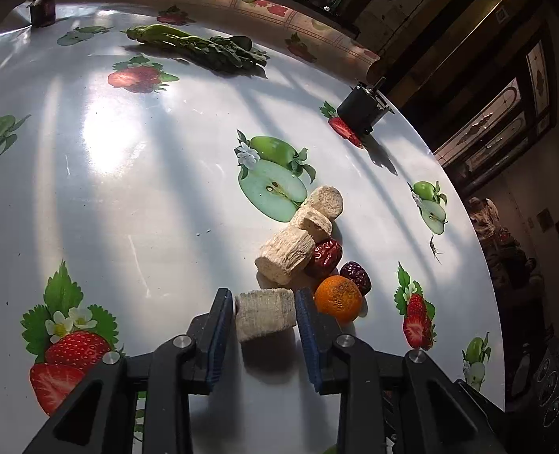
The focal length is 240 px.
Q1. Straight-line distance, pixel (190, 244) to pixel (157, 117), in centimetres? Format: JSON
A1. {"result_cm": 11.2}

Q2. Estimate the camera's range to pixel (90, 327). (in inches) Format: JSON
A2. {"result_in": 3.2}

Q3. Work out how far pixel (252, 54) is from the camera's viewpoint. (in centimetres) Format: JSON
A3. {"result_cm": 26.1}

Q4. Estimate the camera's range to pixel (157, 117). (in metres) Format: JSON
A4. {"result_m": 0.161}

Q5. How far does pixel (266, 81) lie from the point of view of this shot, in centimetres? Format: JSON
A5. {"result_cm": 27.4}

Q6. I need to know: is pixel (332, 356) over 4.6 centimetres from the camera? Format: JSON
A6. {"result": true}

